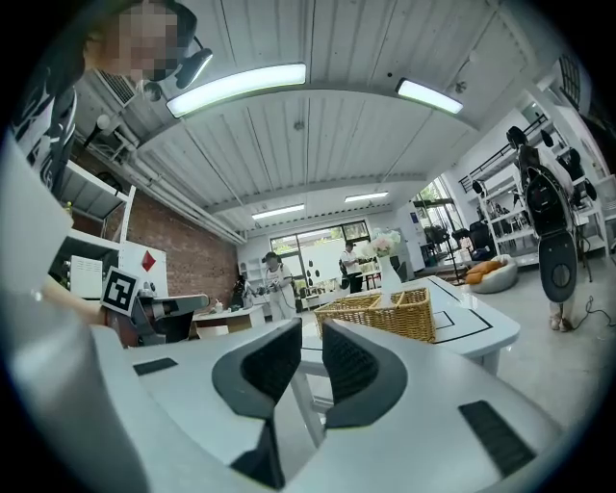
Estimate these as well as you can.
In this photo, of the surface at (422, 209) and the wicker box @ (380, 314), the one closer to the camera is the wicker box @ (380, 314).
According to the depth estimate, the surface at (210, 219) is 2.7 m from the camera.
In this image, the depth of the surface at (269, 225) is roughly 4.8 m.
